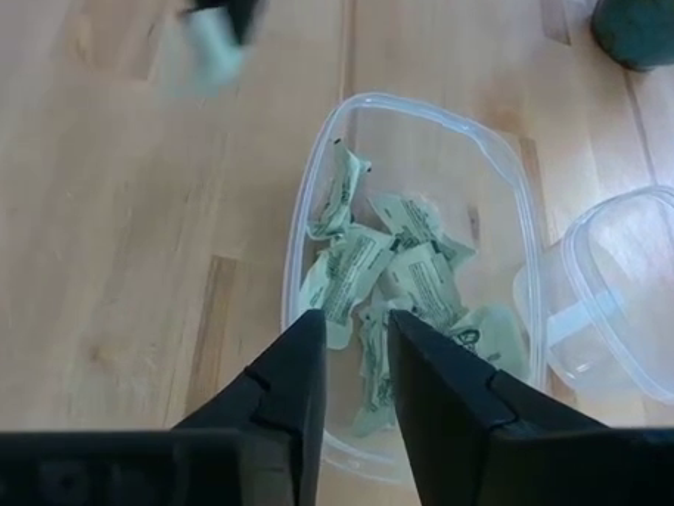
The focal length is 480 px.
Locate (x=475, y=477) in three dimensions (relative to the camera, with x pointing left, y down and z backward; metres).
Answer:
(-0.019, 0.031, -0.066)

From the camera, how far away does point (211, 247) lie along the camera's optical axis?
20.1cm

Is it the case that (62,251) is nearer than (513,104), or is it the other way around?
(62,251)

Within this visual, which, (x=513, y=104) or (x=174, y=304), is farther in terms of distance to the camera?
(x=513, y=104)

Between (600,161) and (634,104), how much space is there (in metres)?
0.07

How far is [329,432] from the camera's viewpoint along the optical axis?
7.35 inches

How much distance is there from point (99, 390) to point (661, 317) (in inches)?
11.14

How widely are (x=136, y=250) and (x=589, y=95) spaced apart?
0.30m

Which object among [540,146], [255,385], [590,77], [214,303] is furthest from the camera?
[590,77]

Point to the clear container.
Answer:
(421, 286)

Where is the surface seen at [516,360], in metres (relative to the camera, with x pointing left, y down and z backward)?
(-0.066, 0.040, -0.180)

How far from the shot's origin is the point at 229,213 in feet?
0.69

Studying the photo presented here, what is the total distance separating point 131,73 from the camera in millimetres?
220

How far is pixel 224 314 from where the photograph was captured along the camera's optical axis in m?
0.19

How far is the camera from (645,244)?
28.9 centimetres

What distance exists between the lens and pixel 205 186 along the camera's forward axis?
8.29 inches

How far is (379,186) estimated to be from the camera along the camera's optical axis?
0.24m

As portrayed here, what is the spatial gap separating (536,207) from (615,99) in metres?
0.13
